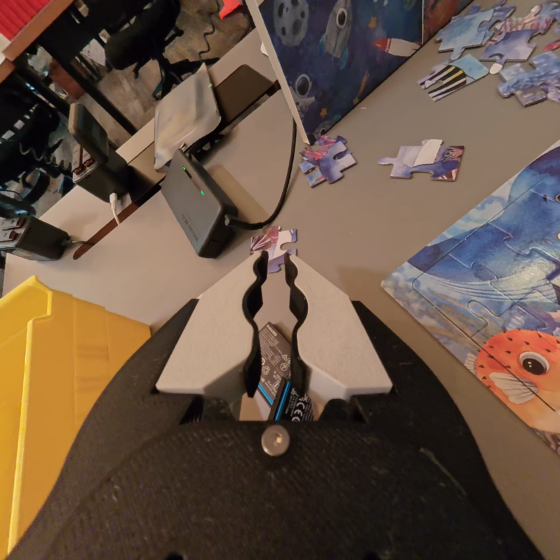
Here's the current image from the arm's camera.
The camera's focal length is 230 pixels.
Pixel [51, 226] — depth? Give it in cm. 34.5cm
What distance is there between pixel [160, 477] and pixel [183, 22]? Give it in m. 3.798m
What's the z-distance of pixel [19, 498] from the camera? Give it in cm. 10.0cm
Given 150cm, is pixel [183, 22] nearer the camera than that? Nope
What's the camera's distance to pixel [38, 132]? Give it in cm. 133.5cm
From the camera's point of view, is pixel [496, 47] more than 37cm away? Nope
